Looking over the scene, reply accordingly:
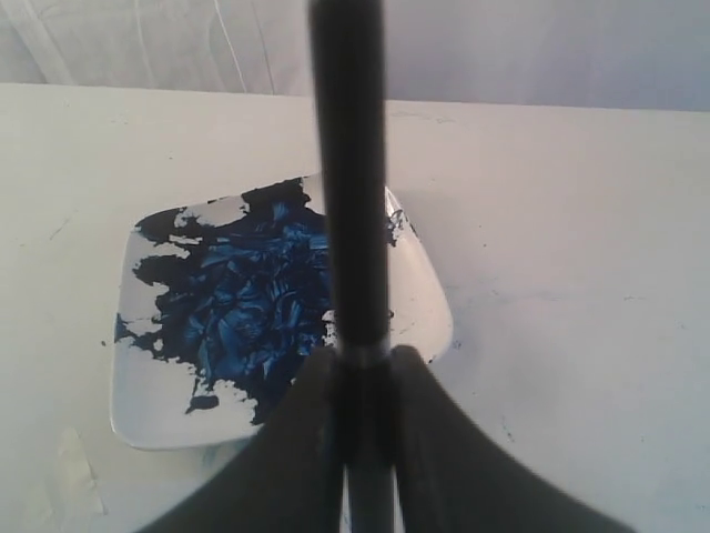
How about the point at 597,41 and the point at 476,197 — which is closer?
the point at 476,197

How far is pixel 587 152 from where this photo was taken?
537mm

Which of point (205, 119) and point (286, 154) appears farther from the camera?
point (205, 119)

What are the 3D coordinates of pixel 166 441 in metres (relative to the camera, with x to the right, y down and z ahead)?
(-0.121, 0.128, 0.356)

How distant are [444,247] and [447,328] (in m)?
0.109

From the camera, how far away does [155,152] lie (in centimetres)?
63.6

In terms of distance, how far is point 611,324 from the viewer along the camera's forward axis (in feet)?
1.275

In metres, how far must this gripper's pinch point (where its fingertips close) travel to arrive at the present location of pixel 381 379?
0.024

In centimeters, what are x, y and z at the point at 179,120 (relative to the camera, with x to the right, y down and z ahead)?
(-21.8, -15.2, 68.6)

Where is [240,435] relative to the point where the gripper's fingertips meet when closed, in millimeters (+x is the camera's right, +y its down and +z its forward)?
(-74, 90, 232)

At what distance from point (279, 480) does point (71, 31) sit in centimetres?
94.1

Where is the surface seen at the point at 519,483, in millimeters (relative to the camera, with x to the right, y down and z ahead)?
(20, 29, 67)

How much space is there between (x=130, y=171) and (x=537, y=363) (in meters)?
0.473

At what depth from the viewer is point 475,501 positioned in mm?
63

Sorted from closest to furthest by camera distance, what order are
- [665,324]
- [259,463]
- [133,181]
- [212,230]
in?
[259,463]
[665,324]
[212,230]
[133,181]

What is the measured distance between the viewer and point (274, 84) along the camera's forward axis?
30.31 inches

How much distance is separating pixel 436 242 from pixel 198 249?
0.213 meters

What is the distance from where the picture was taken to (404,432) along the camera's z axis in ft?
0.279

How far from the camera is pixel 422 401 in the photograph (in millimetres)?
91

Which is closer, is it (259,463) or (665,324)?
(259,463)

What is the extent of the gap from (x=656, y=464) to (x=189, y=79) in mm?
752

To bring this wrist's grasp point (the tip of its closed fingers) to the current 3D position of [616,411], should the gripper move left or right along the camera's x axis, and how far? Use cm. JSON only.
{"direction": "right", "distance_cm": 16.1}

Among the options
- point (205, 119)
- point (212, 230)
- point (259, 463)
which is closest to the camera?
point (259, 463)

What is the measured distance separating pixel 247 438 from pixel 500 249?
248 mm

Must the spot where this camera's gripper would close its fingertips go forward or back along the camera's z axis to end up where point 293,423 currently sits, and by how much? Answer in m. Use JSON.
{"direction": "back", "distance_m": 0.034}

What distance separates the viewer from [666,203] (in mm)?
470

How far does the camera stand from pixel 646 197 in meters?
0.479
